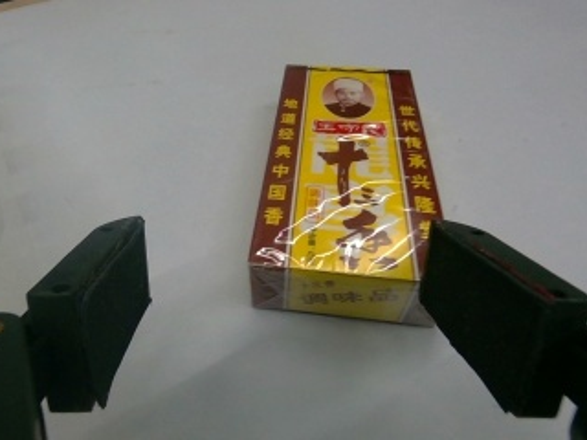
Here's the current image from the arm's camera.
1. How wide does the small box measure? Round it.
Approximately 6 centimetres.
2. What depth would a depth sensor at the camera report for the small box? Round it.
That's 13 centimetres.
